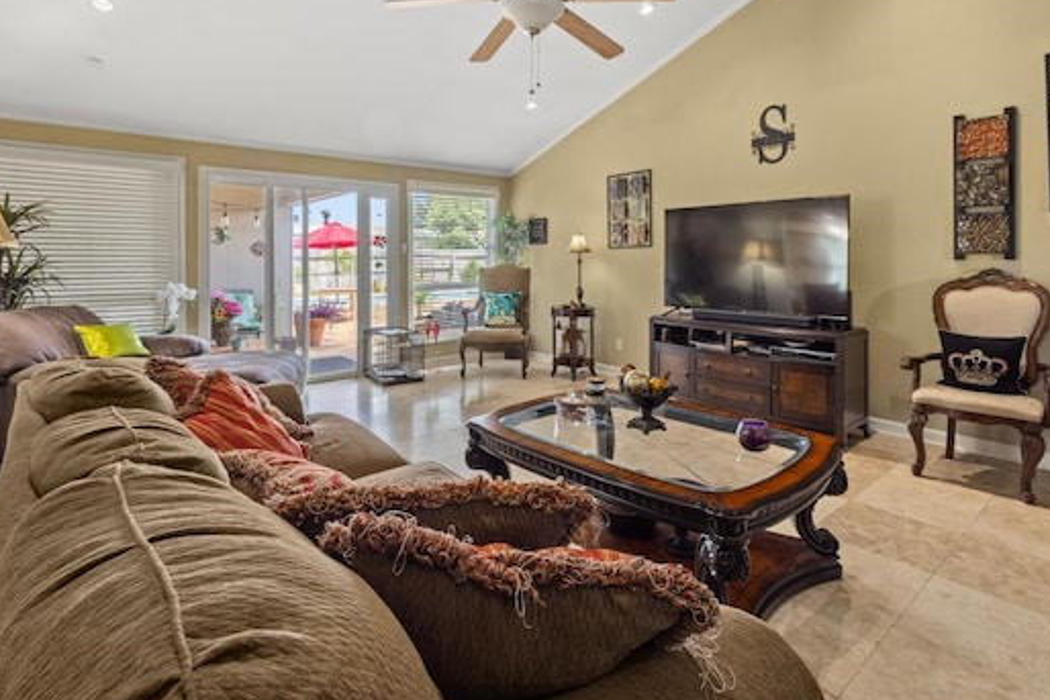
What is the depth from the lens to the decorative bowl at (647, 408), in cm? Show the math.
Edge pixels: (624, 390), (676, 390)
Real size across the view ≈ 24.4 cm
Apparent size = 676 − 624 = 52 px
Focal length ≈ 560 px
Distance = focal length × real size / apparent size = 560 × 24.4 / 52 = 262.8 cm
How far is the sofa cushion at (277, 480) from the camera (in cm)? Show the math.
Edge pixels: (225, 470), (352, 483)
Real size across the view ≈ 23.9 cm
Apparent size = √((352 − 225)² + (483 − 470)²) = 128 px
Distance = focal length × real size / apparent size = 560 × 23.9 / 128 = 104.6 cm
